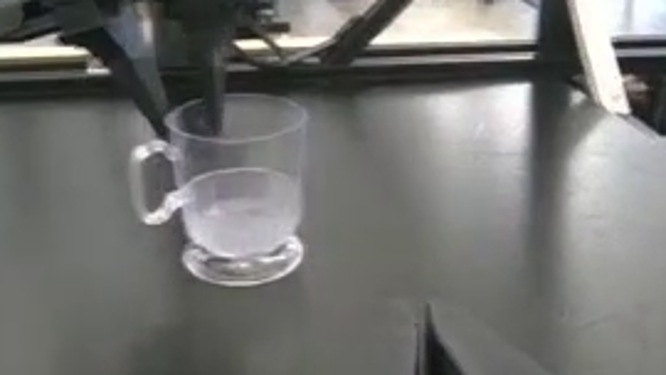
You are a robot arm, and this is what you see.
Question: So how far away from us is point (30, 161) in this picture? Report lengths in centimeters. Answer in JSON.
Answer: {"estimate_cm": 57.7}

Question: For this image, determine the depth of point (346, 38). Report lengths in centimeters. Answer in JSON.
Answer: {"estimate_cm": 76.7}

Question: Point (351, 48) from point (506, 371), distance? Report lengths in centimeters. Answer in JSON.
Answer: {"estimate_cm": 70.8}

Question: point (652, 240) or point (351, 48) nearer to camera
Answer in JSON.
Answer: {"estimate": "point (652, 240)"}

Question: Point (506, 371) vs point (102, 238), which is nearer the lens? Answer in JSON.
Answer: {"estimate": "point (506, 371)"}

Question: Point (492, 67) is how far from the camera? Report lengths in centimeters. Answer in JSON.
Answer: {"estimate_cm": 78.6}

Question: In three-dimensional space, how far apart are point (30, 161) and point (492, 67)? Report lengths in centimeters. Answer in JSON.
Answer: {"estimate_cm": 44.0}

